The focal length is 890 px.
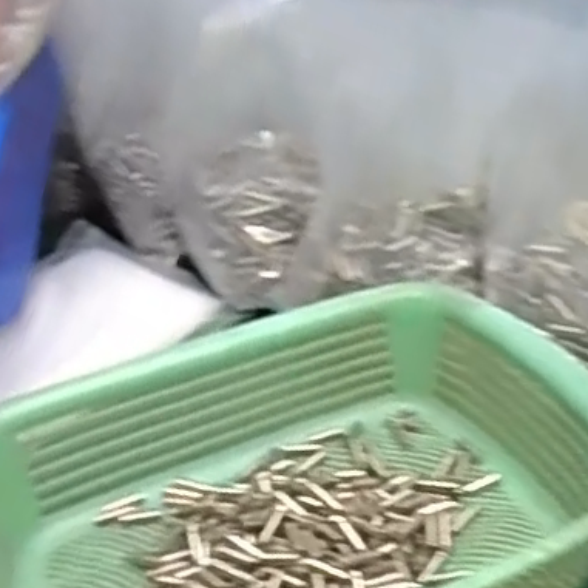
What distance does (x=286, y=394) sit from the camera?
20.00 inches

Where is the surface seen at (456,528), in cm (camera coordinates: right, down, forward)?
(8.0, 11.6, 43.0)

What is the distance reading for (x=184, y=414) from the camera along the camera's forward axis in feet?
1.606

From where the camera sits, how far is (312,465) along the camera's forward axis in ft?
1.583

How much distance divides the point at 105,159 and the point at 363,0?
0.775ft

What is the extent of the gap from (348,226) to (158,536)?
222 millimetres

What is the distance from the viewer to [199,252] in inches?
25.85

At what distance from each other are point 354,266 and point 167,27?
0.773ft

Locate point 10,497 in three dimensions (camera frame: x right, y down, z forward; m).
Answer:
(-0.142, 0.102, 0.451)

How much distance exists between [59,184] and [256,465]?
395mm

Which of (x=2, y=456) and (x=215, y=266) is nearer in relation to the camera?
(x=2, y=456)

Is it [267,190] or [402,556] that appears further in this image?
[267,190]

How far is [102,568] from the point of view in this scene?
1.431 ft

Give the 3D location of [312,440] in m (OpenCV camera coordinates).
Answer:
(0.011, 0.083, 0.501)

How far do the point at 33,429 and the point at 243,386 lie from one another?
0.373 feet

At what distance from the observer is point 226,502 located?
1.512 ft

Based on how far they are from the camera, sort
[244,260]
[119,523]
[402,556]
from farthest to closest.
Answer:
[244,260], [119,523], [402,556]

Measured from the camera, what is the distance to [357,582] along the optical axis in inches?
15.76

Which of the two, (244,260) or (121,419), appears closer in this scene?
(121,419)

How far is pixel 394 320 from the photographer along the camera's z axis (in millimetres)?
507

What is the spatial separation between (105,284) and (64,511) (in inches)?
9.38

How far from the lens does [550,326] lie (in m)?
0.481

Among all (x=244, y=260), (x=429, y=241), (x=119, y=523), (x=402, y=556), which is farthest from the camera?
(x=244, y=260)
